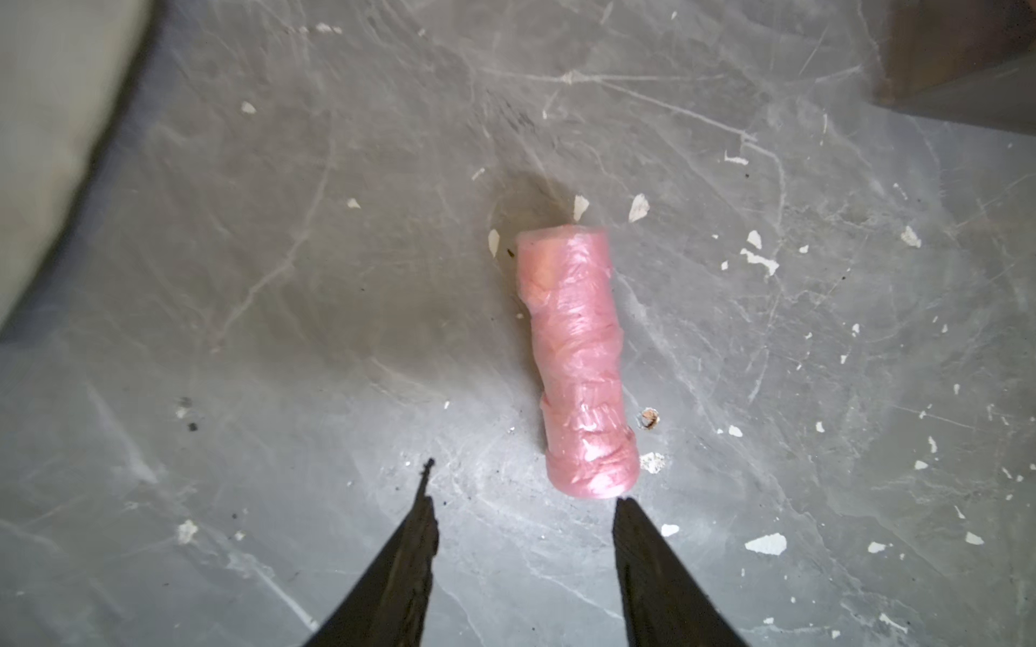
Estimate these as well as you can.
Query: For my lab report, what is the width of the pink roll at (563, 254)? Write numbers in words.
Result: thirty-two millimetres
Query: Depth reading at the pink roll at (563, 254)? Write numbers in words.
Result: one hundred thirty-one millimetres
